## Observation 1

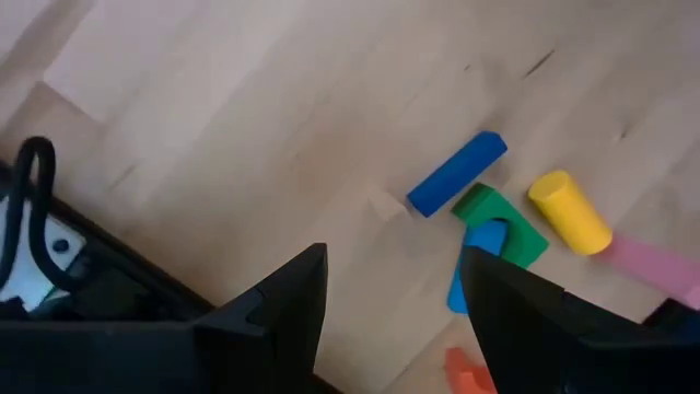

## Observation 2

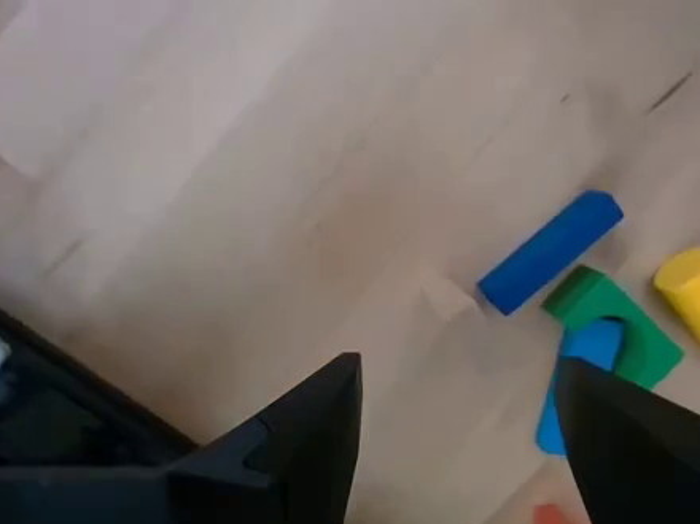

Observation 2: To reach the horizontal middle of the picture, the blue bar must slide left.
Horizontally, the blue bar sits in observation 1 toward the right.
